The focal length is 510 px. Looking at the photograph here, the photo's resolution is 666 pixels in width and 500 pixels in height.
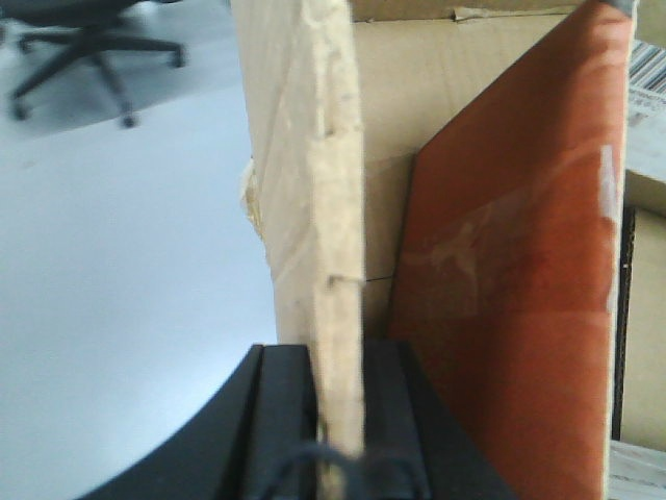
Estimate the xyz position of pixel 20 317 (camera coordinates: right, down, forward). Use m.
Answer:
(-0.610, 0.183, 1.047)

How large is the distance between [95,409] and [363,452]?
1.087m

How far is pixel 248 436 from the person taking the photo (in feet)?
0.270

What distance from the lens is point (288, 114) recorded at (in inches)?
4.31

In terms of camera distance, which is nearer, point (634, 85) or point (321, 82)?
point (321, 82)

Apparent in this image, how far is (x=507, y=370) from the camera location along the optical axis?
6.62 inches

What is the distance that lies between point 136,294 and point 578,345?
1020 mm

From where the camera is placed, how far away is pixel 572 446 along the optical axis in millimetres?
132

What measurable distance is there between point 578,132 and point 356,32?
18.2 cm

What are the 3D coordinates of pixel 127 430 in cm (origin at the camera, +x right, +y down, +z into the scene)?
(-37.8, 39.8, 100.8)

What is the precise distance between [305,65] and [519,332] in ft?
0.379

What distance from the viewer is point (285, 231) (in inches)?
4.94

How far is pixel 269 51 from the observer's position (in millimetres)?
124

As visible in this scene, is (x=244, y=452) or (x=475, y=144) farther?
(x=475, y=144)

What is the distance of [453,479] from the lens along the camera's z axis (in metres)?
0.069

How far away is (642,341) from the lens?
27.2 centimetres

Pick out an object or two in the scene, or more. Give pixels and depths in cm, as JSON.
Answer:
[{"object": "box", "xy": [303, 156], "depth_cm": 10.1}, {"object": "red-brown sheet", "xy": [510, 293], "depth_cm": 18.3}]
